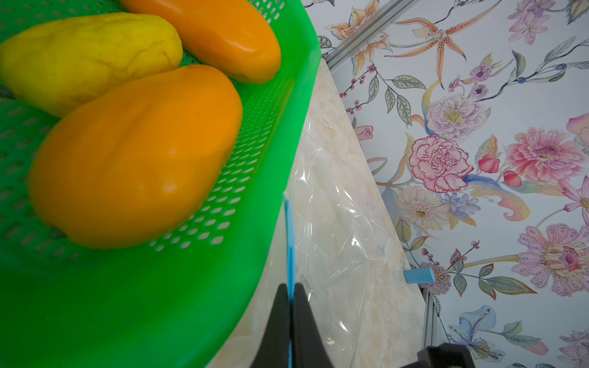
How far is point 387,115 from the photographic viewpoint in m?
0.636

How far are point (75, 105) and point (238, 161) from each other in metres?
0.083

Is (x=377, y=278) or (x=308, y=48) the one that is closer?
(x=308, y=48)

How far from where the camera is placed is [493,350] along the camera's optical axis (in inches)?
21.45

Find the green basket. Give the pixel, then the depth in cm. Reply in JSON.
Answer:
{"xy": [280, 159], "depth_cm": 11.0}

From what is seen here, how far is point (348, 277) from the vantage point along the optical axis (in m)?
0.312

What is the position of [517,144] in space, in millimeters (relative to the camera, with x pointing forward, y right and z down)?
(481, 529, -77)

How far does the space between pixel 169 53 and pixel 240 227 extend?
0.142 m

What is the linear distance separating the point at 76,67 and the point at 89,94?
12 mm

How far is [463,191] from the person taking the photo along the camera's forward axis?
1.799 feet

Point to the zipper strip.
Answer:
(289, 242)

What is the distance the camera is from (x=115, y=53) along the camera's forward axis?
0.374 feet

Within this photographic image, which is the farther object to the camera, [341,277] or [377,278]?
[377,278]

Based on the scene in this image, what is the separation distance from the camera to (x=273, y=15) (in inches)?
10.69

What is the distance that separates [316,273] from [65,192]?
9.56 inches

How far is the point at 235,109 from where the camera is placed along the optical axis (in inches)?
5.54

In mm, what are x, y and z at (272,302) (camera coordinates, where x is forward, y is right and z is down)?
(196, -18, 110)

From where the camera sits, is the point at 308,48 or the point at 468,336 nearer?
the point at 308,48

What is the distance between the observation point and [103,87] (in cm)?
10.9
